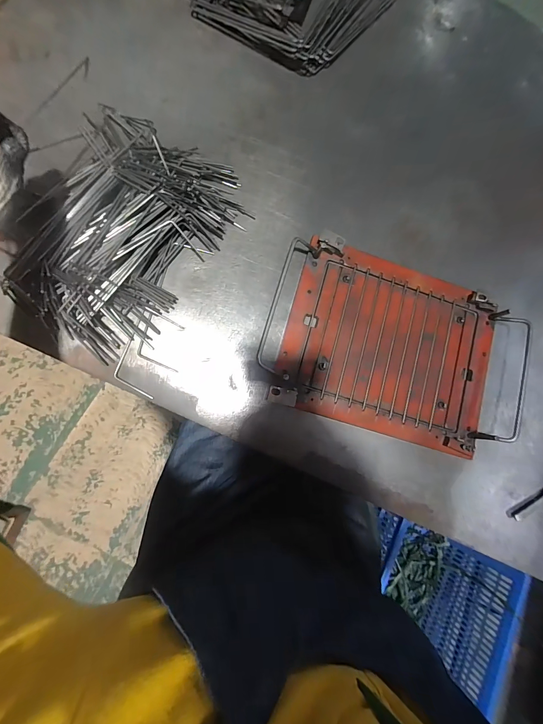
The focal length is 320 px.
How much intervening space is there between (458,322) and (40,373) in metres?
1.18

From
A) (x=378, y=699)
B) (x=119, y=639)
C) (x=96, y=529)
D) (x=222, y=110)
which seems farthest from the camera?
(x=96, y=529)

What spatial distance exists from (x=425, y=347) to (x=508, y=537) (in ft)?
0.98

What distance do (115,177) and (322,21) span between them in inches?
16.45

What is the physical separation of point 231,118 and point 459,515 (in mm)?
673

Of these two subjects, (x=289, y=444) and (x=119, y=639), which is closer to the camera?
(x=119, y=639)

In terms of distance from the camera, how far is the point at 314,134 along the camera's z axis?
48.8cm

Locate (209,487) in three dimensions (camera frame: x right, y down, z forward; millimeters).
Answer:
(-91, 181, 466)

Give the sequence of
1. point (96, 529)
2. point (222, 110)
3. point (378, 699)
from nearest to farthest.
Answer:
point (378, 699)
point (222, 110)
point (96, 529)

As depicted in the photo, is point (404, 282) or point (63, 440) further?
point (63, 440)

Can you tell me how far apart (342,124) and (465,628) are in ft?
4.54

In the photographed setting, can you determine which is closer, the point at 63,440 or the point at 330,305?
the point at 330,305

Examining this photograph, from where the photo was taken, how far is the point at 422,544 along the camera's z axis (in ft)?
3.76

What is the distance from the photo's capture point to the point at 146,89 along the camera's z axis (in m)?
0.45

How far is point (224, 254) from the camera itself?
0.44m

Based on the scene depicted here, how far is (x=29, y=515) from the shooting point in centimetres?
98.1

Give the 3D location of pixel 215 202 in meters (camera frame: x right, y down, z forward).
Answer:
(-0.079, -0.224, 0.436)

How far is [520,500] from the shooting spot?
0.47m

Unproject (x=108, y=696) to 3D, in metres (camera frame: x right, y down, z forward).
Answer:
(-0.078, 0.160, 0.157)

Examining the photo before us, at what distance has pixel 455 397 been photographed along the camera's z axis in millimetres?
461

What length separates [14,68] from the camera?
43.6 cm

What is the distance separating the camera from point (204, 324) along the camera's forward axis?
0.43 m

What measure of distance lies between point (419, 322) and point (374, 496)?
252 millimetres
